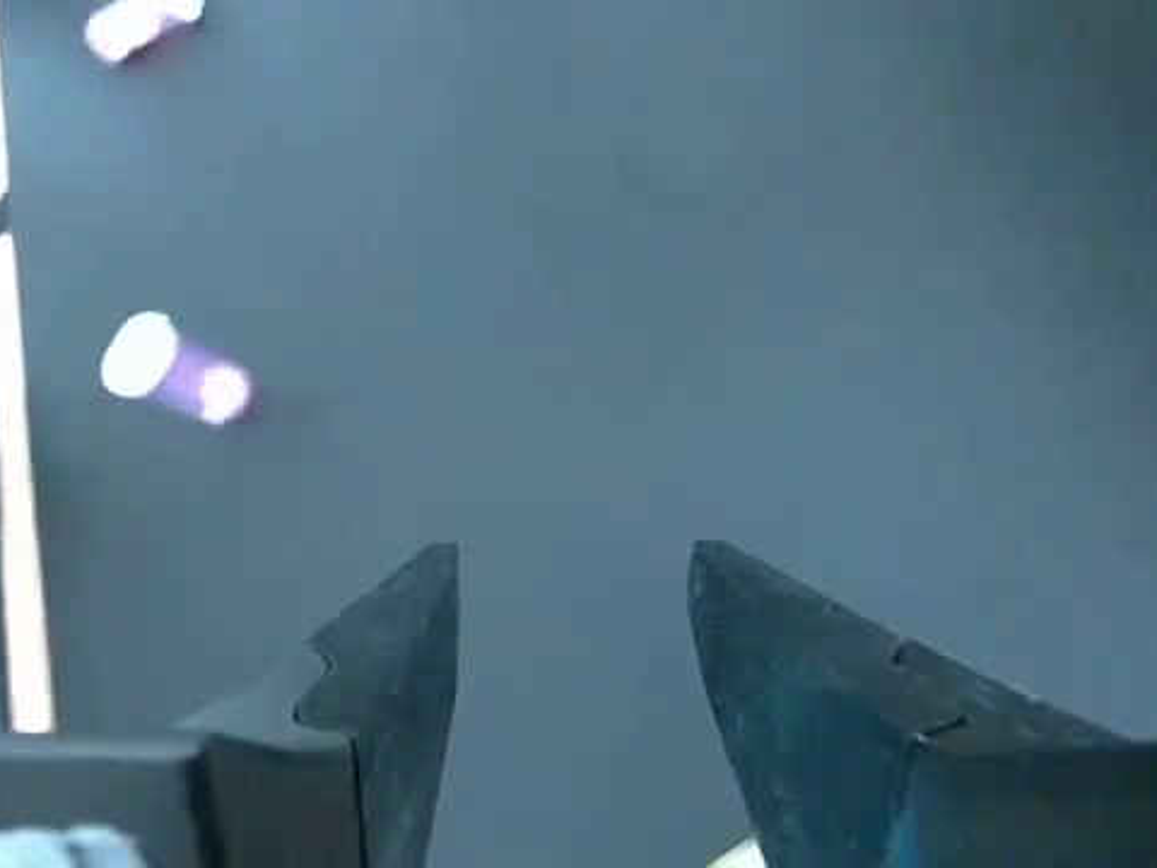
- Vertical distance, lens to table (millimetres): 294
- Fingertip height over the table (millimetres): 186
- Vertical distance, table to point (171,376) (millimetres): 53
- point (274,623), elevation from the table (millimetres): 0
